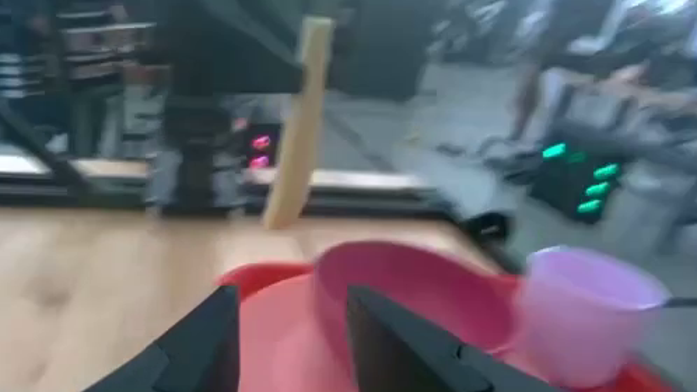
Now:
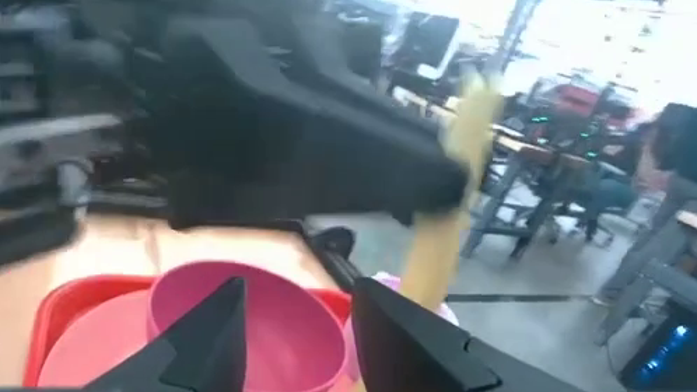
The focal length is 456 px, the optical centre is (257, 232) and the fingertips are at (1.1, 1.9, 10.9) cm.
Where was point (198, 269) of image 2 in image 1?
[354, 246]
